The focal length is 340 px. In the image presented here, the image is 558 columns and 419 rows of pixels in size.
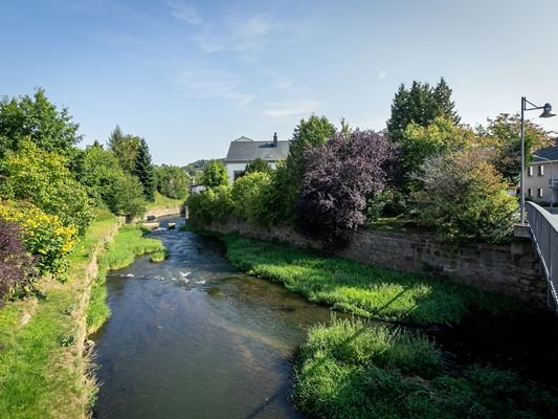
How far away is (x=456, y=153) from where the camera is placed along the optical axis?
14.0 metres

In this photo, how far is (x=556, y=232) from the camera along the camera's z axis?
5761 mm

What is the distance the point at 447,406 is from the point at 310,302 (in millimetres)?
6595

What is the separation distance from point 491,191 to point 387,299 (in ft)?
17.4

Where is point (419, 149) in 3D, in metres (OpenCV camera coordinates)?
(7.17, -3.08, 17.47)

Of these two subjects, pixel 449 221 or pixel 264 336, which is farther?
pixel 449 221

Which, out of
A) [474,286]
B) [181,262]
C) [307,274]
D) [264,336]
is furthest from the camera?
[181,262]

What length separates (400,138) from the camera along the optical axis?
20.7 m

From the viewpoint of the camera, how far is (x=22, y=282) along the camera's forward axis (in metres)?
7.76

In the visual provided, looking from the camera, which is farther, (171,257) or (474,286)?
(171,257)

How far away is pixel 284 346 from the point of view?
29.4 feet

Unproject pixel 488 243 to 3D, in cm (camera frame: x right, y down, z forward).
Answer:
(721, 117, 1180)

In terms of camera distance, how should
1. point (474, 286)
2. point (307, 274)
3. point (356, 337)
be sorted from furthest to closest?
point (307, 274)
point (474, 286)
point (356, 337)

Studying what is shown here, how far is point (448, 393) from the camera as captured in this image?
6201 mm

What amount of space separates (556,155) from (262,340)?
35.0 metres

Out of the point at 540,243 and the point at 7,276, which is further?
the point at 540,243

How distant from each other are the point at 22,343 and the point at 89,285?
5599 mm

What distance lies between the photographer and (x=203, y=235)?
1179 inches

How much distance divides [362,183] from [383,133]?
481 centimetres

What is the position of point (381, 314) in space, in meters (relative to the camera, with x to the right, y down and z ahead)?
(3.17, 3.26, 10.55)

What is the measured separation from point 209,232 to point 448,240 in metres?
22.4

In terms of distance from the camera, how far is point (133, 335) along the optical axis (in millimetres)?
9616

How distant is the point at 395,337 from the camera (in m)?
8.84
